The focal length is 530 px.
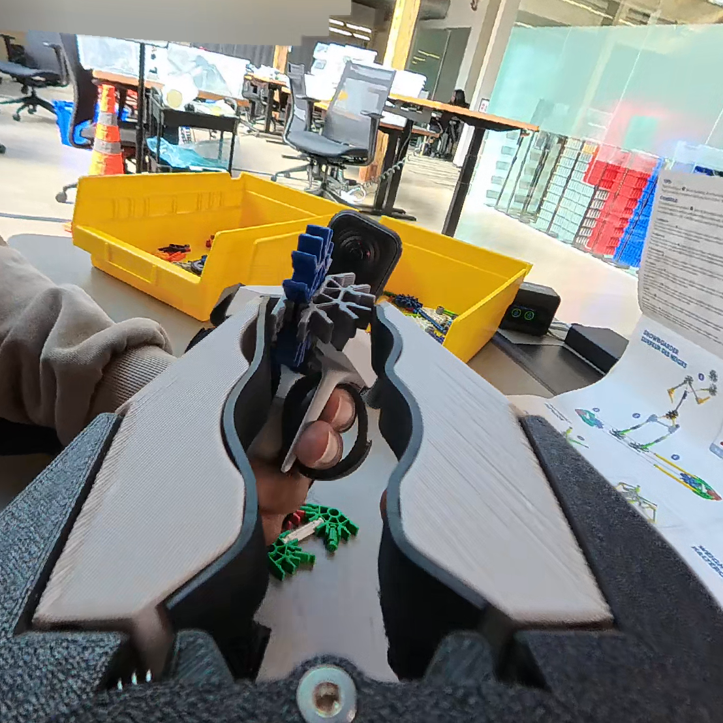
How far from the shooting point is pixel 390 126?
417.6cm

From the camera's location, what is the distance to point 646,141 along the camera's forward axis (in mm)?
4531

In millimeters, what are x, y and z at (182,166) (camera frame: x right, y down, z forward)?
(-873, -938, 2474)

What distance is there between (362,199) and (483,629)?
4899 mm

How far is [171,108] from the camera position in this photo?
236.3 cm

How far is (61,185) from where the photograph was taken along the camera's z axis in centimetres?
328.2

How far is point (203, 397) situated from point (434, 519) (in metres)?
0.048

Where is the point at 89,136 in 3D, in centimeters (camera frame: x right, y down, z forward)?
(-152.1, -125.0, 282.0)

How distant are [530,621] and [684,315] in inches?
20.14

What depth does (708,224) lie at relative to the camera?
456 mm

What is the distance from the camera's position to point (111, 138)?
2.460 m

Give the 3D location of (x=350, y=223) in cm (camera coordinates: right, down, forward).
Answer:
(-0.8, -7.8, 29.6)

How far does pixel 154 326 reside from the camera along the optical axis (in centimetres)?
33.0

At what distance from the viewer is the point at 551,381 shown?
618 mm

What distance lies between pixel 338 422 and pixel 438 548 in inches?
5.28

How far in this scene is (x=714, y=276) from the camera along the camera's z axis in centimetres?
45.5
